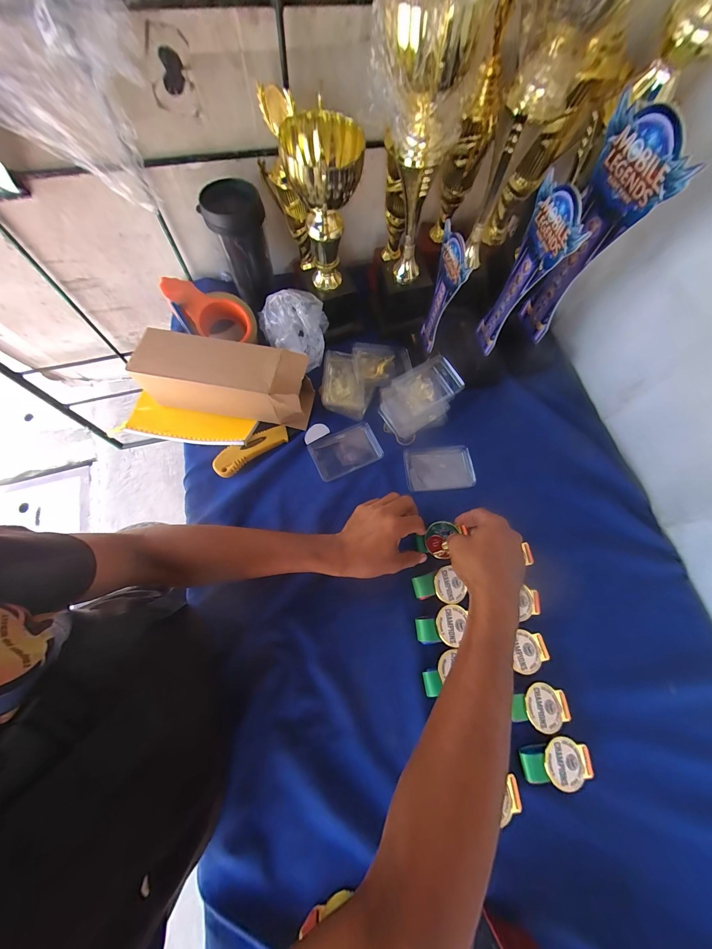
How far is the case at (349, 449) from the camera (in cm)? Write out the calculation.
Edge pixels: (314, 465), (375, 437)
Physical size: about 10.7 cm
Size in pixels = sqrt((375 - 314)^2 + (465 - 437)^2) = 67 px
Focal length: about 300 px
Distance from the camera = focal length * physical size / size in pixels = 300 * 10.7 / 67 = 47.9 cm
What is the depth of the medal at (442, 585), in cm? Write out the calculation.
Edge pixels: (412, 587), (466, 587)
Physical size: about 7.3 cm
Size in pixels = 466 - 412 = 54 px
Distance from the camera = focal length * physical size / size in pixels = 300 * 7.3 / 54 = 40.6 cm
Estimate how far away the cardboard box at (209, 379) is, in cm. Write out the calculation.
Edge pixels: (127, 362), (314, 394)
Physical size: about 29.1 cm
Size in pixels = sqrt((314 - 127)^2 + (394 - 362)^2) = 190 px
Distance from the camera = focal length * physical size / size in pixels = 300 * 29.1 / 190 = 45.9 cm
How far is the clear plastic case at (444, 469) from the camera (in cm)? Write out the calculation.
Edge pixels: (405, 472), (473, 466)
Physical size: about 10.8 cm
Size in pixels = sqrt((473 - 405)^2 + (472 - 466)^2) = 68 px
Distance from the camera = focal length * physical size / size in pixels = 300 * 10.8 / 68 = 47.6 cm
